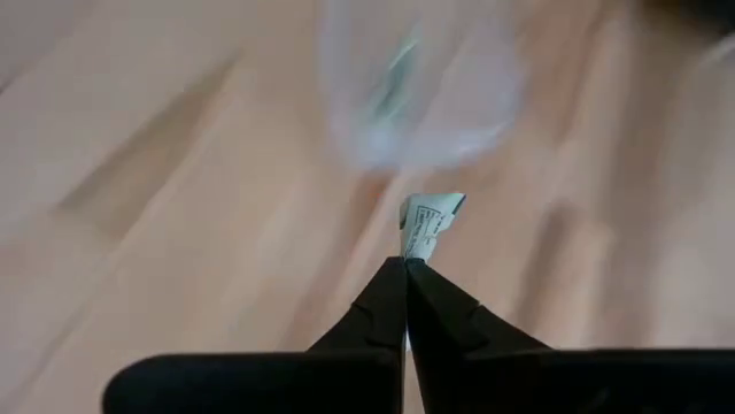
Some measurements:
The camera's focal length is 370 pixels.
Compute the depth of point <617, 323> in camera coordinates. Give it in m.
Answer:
0.21 meters
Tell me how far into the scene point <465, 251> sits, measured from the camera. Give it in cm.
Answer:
20 centimeters
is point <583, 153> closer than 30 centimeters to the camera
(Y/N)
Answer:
Y
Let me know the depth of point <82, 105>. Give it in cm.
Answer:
18 centimeters
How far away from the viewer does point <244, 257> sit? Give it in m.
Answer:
0.18 meters
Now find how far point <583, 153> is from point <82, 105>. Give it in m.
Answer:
0.29 meters
